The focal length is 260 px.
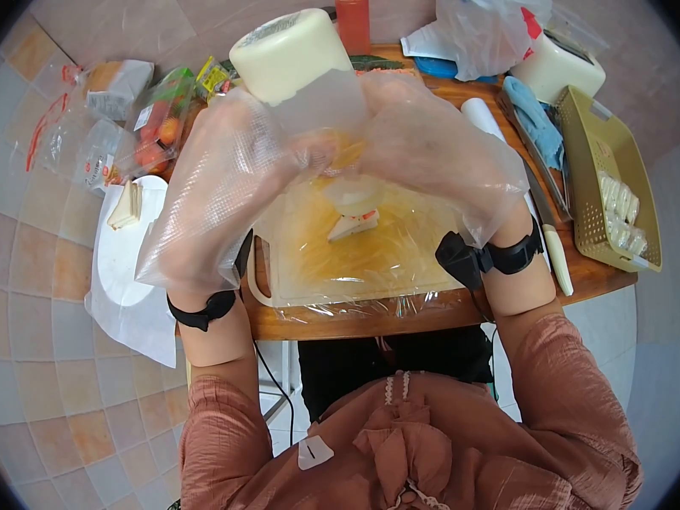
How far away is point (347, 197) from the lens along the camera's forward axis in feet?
0.710

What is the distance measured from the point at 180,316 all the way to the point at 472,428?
27.2 cm

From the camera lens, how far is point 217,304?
7.90 inches

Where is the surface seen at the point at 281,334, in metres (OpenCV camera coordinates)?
(-0.080, 0.108, 0.341)

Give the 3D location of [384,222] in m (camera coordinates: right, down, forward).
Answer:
(0.060, -0.044, 0.353)

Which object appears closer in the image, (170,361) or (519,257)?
(519,257)

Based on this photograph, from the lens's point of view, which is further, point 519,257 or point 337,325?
point 337,325

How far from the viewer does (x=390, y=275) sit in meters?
0.340

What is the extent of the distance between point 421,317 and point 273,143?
28.7 cm

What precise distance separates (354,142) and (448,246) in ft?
0.379

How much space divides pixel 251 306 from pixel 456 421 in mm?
297

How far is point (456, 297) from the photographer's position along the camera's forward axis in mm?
331

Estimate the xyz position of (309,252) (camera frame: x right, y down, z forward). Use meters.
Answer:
(-0.042, -0.004, 0.355)

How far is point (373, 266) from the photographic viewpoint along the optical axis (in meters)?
0.345

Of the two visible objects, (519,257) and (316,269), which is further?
(316,269)

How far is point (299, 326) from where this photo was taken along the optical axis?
341 millimetres

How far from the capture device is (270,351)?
1044 millimetres

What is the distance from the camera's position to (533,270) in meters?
0.205

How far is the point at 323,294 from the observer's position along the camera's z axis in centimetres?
34.0

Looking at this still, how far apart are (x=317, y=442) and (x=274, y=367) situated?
897 millimetres

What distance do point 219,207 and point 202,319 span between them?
108 mm
